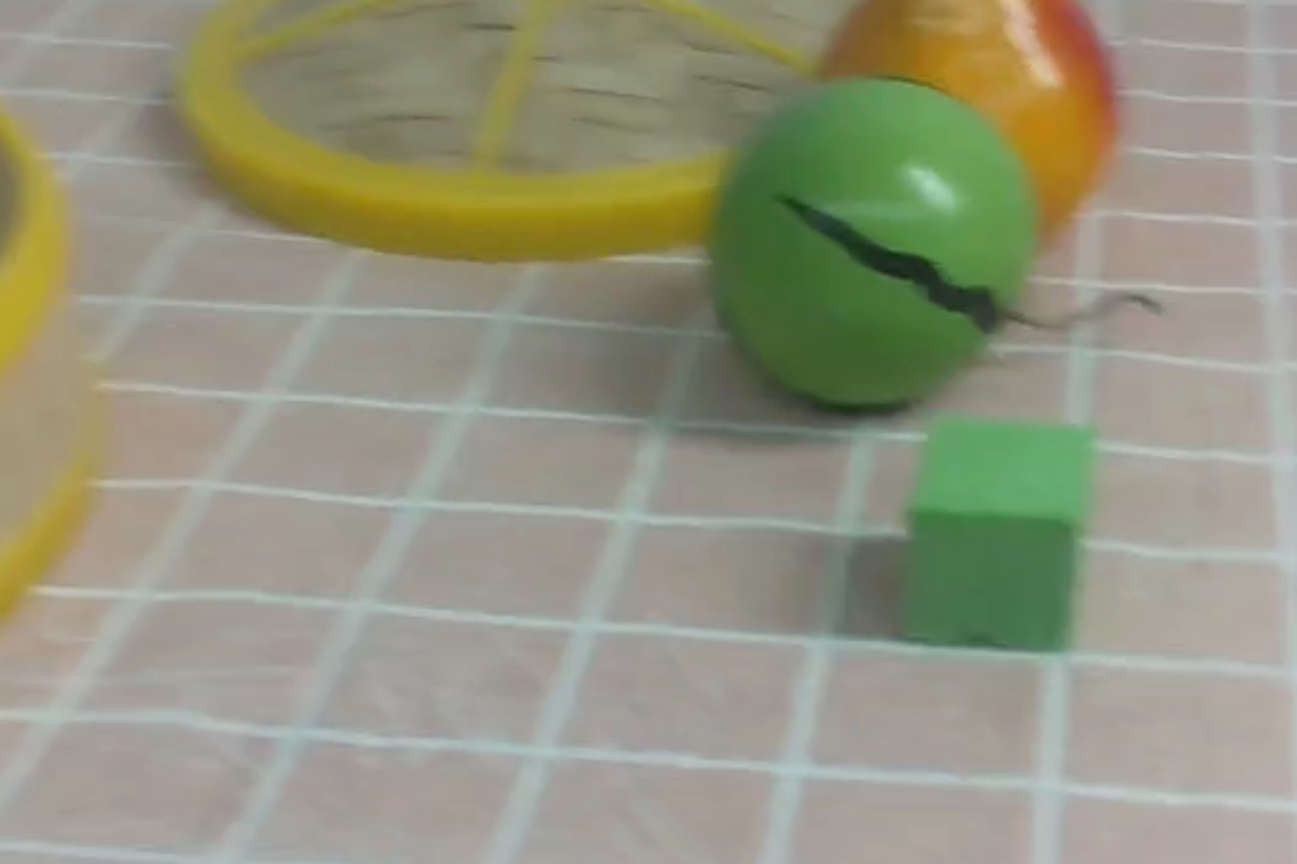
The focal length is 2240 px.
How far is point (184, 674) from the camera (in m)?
0.445
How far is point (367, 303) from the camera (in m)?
0.570
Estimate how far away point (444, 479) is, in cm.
50.4
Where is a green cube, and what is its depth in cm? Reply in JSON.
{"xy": [998, 511], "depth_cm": 42.9}
